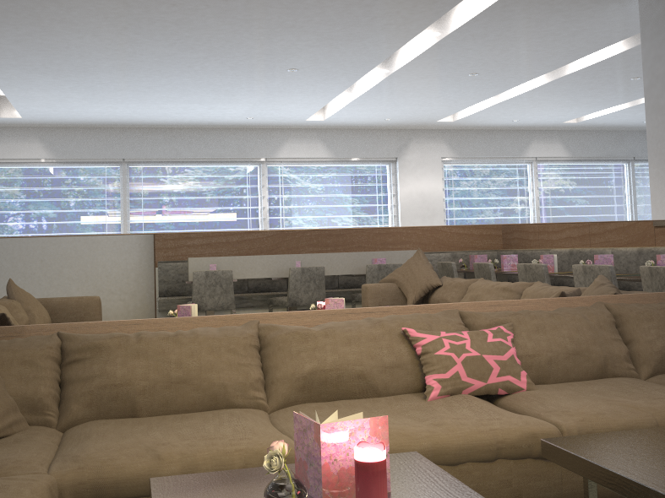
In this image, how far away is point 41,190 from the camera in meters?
8.90

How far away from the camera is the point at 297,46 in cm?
568

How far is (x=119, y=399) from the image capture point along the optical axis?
2419 millimetres

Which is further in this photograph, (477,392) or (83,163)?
(83,163)

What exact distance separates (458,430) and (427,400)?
335 millimetres

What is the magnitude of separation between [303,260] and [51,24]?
3.06 metres

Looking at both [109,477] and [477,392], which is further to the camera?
[477,392]

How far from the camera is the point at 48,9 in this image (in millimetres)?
4592

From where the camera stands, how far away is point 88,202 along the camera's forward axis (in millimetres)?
9054

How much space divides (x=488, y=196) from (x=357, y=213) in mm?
1938

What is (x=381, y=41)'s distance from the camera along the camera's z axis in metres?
5.66

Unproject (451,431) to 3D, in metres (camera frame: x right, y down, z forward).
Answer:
(0.35, 0.53, 2.24)

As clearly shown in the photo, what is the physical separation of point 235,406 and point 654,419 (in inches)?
52.4

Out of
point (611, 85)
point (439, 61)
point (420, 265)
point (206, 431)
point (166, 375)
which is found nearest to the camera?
point (206, 431)

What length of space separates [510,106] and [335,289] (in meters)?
6.26

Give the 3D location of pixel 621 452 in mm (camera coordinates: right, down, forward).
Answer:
(695, 490, 1862)

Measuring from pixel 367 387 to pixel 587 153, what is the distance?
9.00 metres

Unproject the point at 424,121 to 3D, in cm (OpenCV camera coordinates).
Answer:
(117, -162, 946)

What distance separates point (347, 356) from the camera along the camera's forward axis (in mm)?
2629

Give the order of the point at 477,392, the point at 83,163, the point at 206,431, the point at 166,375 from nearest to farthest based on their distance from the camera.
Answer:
the point at 206,431, the point at 166,375, the point at 477,392, the point at 83,163

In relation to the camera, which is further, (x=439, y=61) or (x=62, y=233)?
(x=62, y=233)

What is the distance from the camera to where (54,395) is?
7.90 feet

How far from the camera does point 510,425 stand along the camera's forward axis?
2.29m
